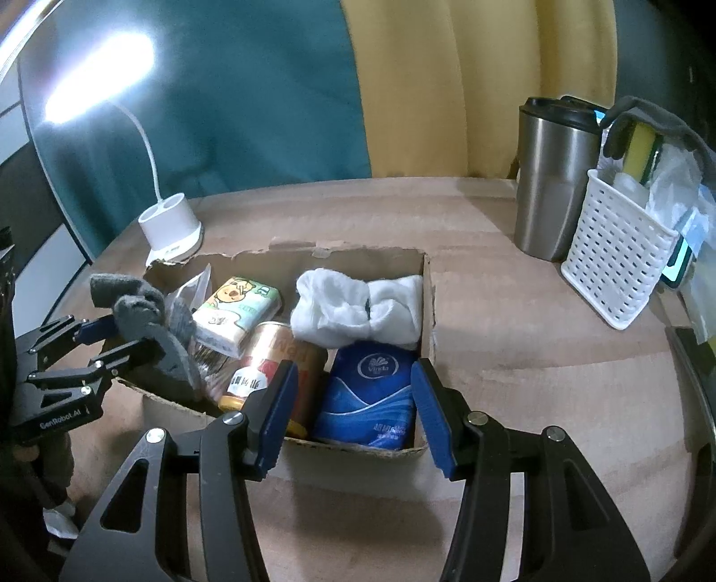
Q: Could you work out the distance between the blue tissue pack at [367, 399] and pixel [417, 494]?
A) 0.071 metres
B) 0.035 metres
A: A
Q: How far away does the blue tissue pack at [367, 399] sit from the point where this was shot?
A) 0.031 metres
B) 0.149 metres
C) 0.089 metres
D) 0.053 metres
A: B
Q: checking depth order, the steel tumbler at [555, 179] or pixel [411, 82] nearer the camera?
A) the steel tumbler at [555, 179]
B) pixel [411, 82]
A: A
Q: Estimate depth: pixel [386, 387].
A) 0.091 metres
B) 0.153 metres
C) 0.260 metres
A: B
